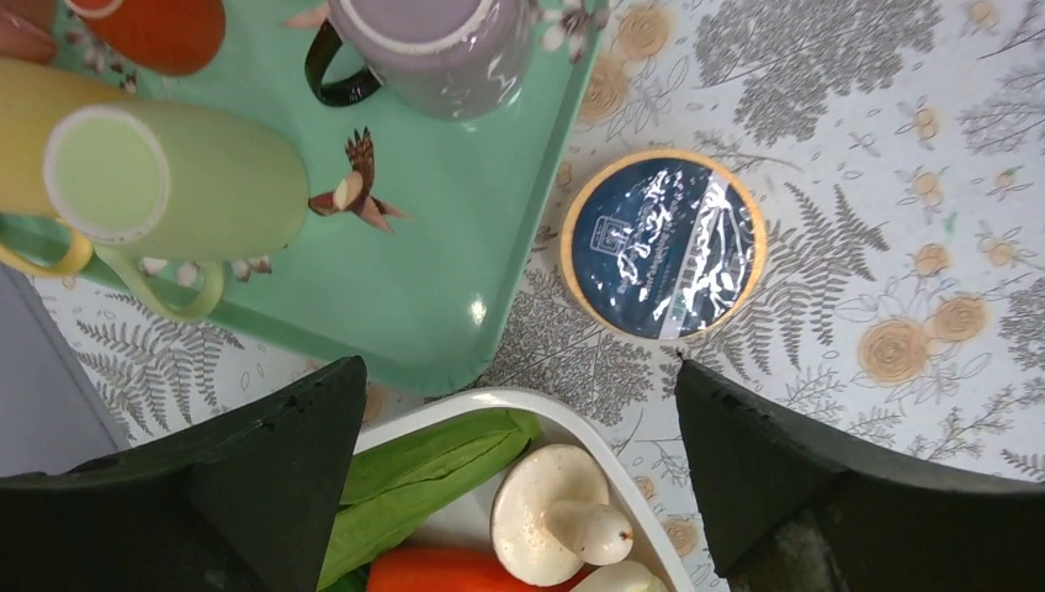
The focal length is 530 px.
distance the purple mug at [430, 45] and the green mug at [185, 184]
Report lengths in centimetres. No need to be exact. About 12 cm, straight-line.
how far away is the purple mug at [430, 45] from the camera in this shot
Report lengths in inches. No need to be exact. Maybe 9 in.
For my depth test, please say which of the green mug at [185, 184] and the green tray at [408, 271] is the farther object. It would be the green tray.
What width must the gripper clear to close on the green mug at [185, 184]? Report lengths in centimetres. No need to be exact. The green mug at [185, 184]: about 10 cm.
